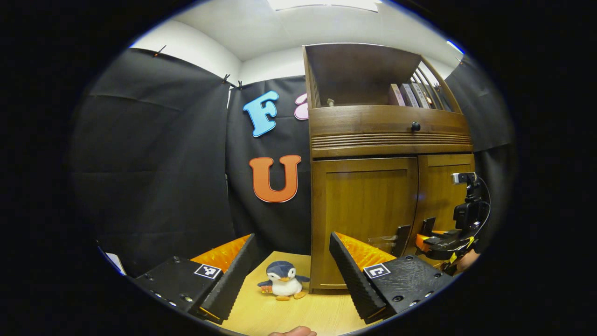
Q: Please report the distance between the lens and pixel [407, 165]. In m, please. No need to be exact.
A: 0.28 m or so.
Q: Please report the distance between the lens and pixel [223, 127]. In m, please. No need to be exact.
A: 0.79 m or so.
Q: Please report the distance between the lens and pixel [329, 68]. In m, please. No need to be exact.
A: 0.56 m or so.
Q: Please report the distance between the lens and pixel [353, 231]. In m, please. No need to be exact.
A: 0.31 m or so.
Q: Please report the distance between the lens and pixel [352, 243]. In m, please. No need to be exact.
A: 0.11 m or so.
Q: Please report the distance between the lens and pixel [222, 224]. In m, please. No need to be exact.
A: 0.72 m or so.
